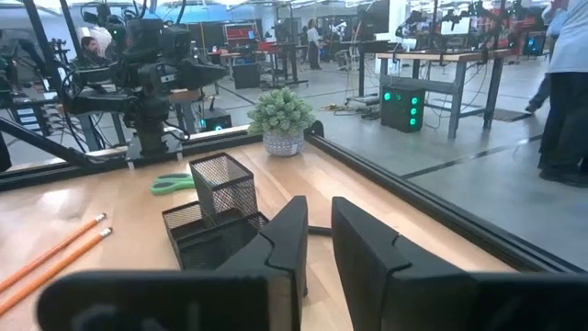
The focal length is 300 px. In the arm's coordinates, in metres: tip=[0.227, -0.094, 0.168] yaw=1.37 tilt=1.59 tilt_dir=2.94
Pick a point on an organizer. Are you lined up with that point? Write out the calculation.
Organizer: at (237, 196)
Where the gripper would land if lowered straight down: below the picture
Offset right in the picture ~ -0.086 m
Offset up in the picture ~ 0.230 m
Picture right, in the arm's axes = (cos(yaw), sin(yaw)) = (cos(1.37), sin(1.37)) = (0.199, 0.980)
Picture up, in the arm's axes = (-sin(yaw), cos(yaw)) = (-0.980, 0.199)
Move = offset right * picture right + offset up * picture up = -0.086 * (0.199, 0.980) + 0.230 * (-0.980, 0.199) = (-0.243, -0.039) m
Goal = tip + move = (0.227, -0.094) + (-0.243, -0.039) = (-0.016, -0.133) m
Length of the move = sqrt((-0.243)**2 + (-0.039)**2) = 0.246 m
Lined up (within 0.02 m)? 0.246 >= 0.02, so no
